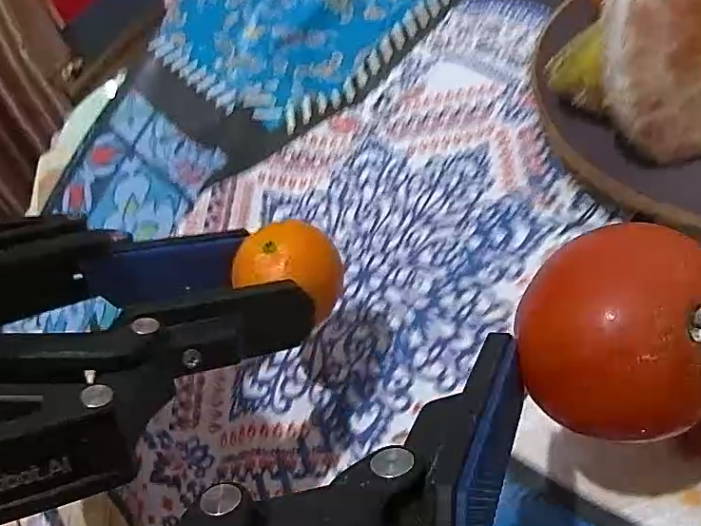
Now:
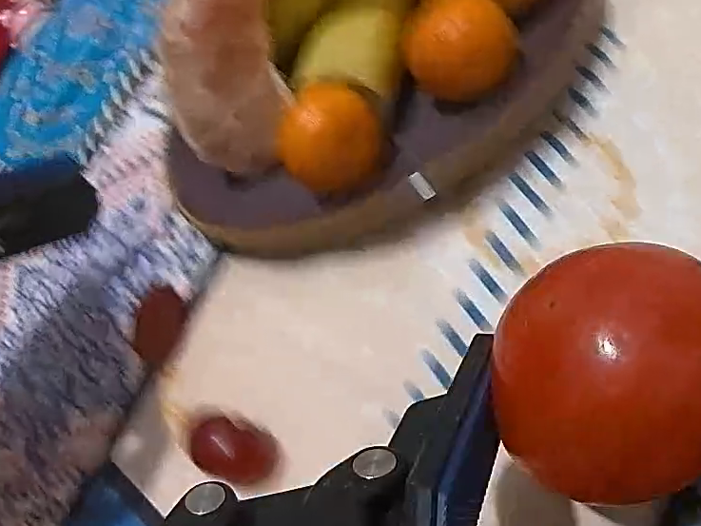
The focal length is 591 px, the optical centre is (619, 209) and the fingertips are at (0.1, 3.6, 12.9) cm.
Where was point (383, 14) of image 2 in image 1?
out of view
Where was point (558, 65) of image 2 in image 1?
out of view
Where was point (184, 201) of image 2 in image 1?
[602, 168]
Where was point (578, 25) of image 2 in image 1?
out of view
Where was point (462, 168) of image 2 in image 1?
out of view
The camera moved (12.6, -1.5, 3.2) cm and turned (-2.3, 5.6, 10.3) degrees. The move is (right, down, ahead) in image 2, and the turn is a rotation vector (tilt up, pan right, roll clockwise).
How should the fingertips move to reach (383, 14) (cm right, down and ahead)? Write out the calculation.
Match in image 1: out of view, so can't triangulate
Depth ≈ 19.2 cm
Right of the camera ≈ -8.5 cm
Down from the camera ≈ -7.0 cm
From the fingertips = (right, down, depth) - fingertips = (-8.5, -7.0, 19.2) - (0.1, 3.6, 12.9) = (-8.6, -10.6, 6.3) cm
Between the fingers? no
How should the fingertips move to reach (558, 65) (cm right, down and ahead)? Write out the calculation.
Match in image 1: out of view, so can't triangulate
Depth ≈ 17.7 cm
Right of the camera = (x - centre x) * depth / focal length = (558 - 619) * 17.7 / 591 = -1.8 cm
Down from the camera = (y - centre y) * depth / focal length = (65 - 209) * 17.7 / 591 = -4.3 cm
From the fingertips = (right, down, depth) - fingertips = (-1.8, -4.3, 17.7) - (0.1, 3.6, 12.9) = (-1.9, -7.9, 4.8) cm
Between the fingers? no
